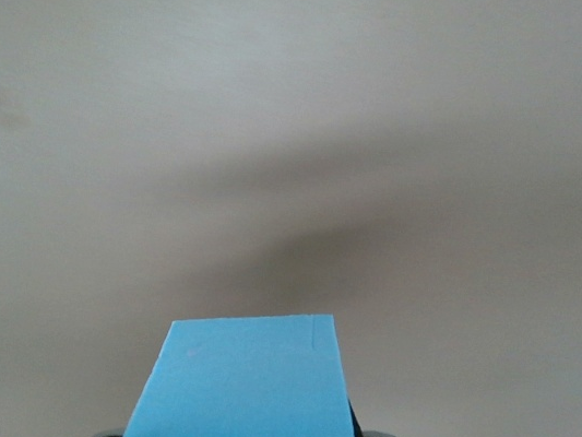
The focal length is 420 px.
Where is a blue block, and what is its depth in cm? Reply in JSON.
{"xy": [240, 416], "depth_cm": 12.4}
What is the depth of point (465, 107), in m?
0.339
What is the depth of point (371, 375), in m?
0.424
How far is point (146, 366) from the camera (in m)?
0.416
